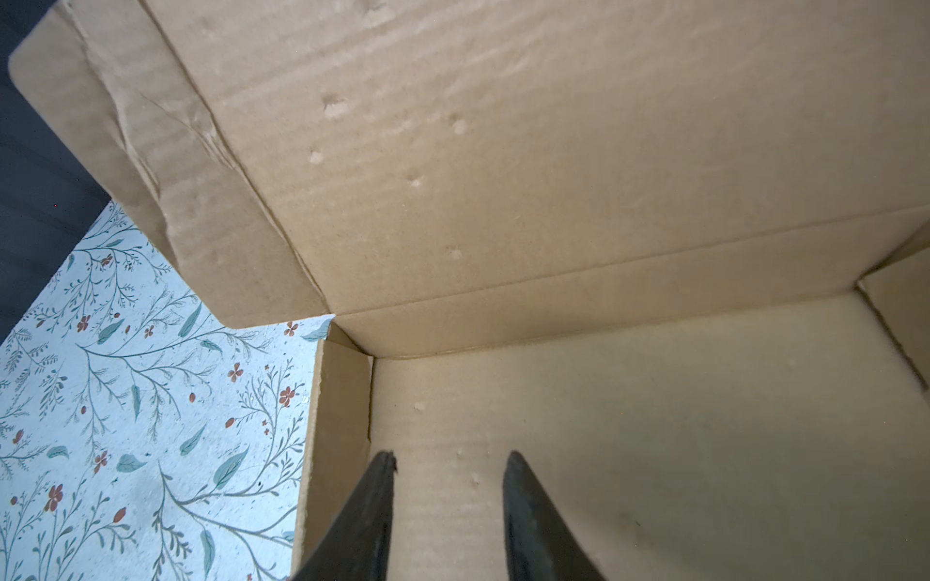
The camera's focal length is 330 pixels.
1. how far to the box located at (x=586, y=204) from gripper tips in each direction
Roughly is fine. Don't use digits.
right six centimetres, then up five centimetres, then forward seven centimetres
